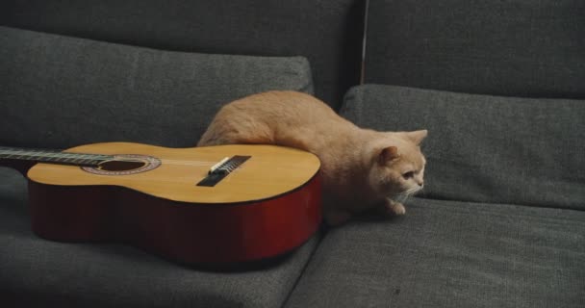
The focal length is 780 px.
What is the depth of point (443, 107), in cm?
145.2
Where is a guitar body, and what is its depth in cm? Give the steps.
Pixel: (180, 203)
Edges: (30, 197), (318, 203)
Size in the image = sqrt((318 - 30)**2 + (203 - 197)**2) = 288 px
Physical size ~ 44.6 cm
Depth = focal length * physical size / size in the image = 780 * 44.6 / 288 = 120.8 cm
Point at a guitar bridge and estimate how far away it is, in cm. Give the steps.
Pixel: (222, 169)
Edges: (197, 185), (250, 156)
Size in the image = sqrt((250 - 197)**2 + (185 - 156)**2) = 60 px
Physical size ~ 9.7 cm
Depth = focal length * physical size / size in the image = 780 * 9.7 / 60 = 126.1 cm
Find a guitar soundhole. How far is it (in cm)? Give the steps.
Pixel: (125, 165)
Edges: (83, 169), (160, 161)
Size in the image = sqrt((160 - 83)**2 + (169 - 161)**2) = 77 px
Physical size ~ 13.2 cm
Depth = focal length * physical size / size in the image = 780 * 13.2 / 77 = 133.7 cm
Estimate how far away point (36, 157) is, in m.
1.317
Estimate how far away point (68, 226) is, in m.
1.226
